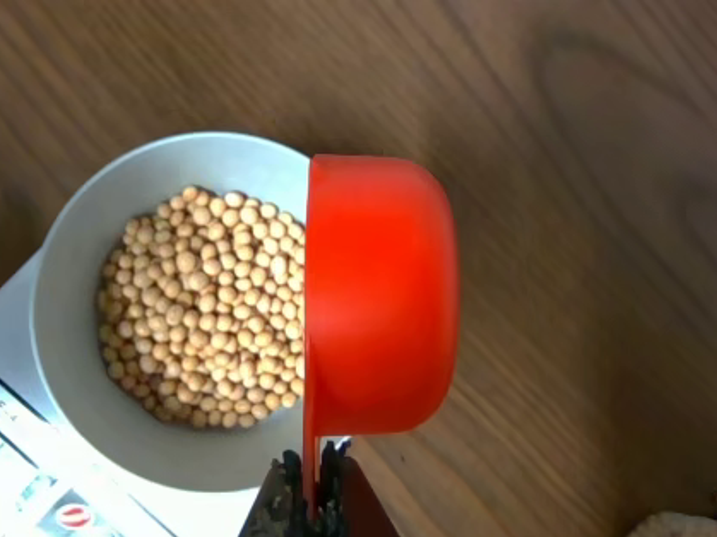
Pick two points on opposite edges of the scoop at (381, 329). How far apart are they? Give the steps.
Actual size ≈ 2.6 cm
Edges: (305, 328), (456, 331)
Size in pixels = √((456 − 305)² + (331 − 328)²) = 151 px
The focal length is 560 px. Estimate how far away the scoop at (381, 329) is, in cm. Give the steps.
Distance = focal length × actual size ÷ size in pixels = 560 × 2.6 ÷ 151 = 9.6 cm
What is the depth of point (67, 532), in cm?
23.9
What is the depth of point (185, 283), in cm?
21.0
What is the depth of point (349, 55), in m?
0.273
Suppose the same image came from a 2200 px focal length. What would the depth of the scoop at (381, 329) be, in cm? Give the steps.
Distance = focal length × actual size ÷ size in pixels = 2200 × 2.6 ÷ 151 = 37.9 cm
